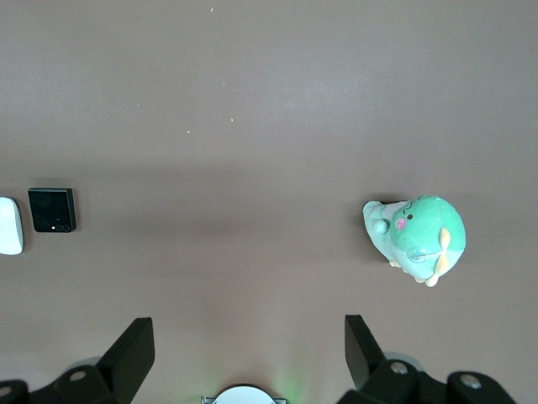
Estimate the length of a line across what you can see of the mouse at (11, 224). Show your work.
True span ≈ 10.7 cm
Edge pixels: (11, 199), (11, 254)
Apparent span = 254 − 199 = 55 px
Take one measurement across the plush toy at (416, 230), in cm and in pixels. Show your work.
True span ≈ 14.4 cm
Edge pixels: (388, 203), (452, 265)
Apparent span = √((452 − 388)² + (265 − 203)²) = 89 px
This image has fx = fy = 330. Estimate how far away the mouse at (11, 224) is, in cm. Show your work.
Depth = focal length × true span ÷ apparent span = 330 × 10.7 ÷ 55 = 64.2 cm
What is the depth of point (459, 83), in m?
0.566
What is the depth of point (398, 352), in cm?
69.3
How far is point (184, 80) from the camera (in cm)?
56.0
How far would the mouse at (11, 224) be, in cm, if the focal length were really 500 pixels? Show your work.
Depth = focal length × true span ÷ apparent span = 500 × 10.7 ÷ 55 = 97.3 cm
